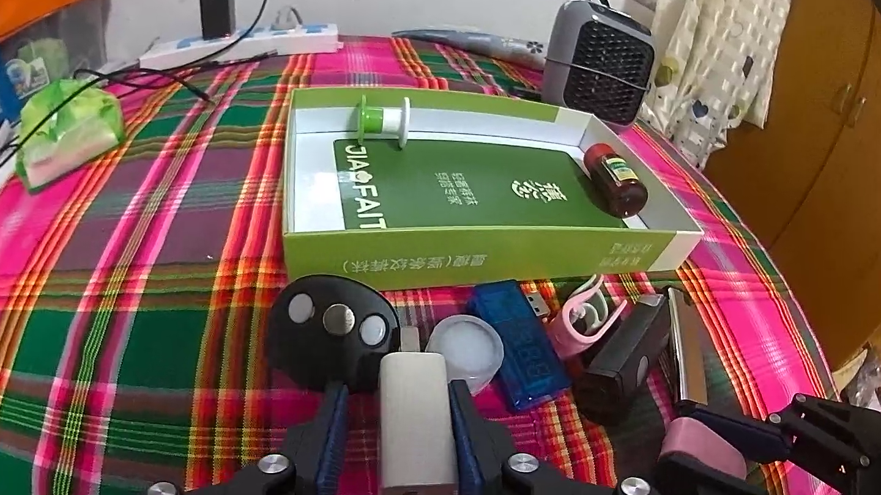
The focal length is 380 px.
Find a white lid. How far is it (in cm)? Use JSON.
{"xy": [468, 350], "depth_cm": 12.7}
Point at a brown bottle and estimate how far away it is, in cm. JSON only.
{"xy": [615, 179], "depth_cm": 20.6}
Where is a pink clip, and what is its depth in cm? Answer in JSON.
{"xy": [585, 316], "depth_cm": 15.3}
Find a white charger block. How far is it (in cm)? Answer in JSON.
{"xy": [416, 429], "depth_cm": 9.3}
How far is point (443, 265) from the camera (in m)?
0.150
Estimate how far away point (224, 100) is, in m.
0.268
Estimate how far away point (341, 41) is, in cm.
41.7
